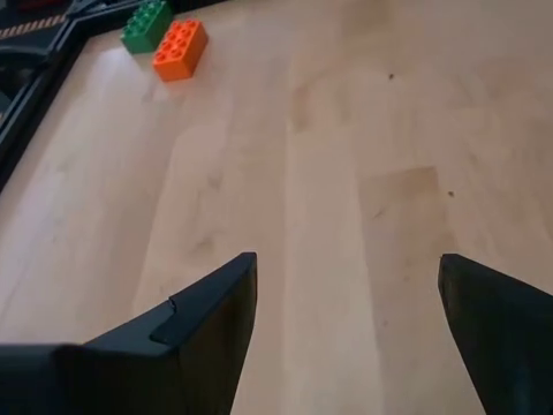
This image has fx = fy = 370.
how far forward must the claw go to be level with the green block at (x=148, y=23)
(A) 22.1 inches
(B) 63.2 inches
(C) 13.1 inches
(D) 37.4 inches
C

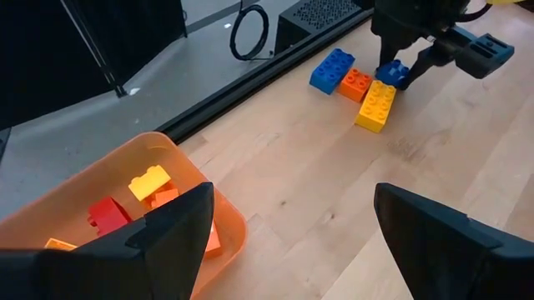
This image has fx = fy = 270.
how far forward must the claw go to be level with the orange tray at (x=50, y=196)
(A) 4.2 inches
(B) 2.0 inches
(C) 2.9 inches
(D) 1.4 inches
C

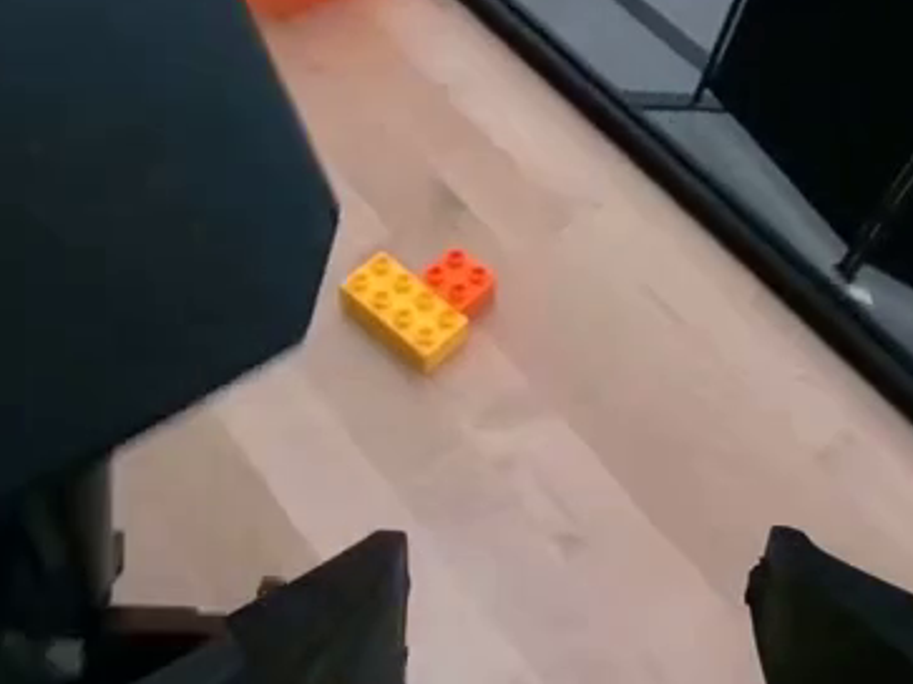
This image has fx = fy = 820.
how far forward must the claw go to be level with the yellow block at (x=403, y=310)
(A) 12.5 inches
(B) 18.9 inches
A

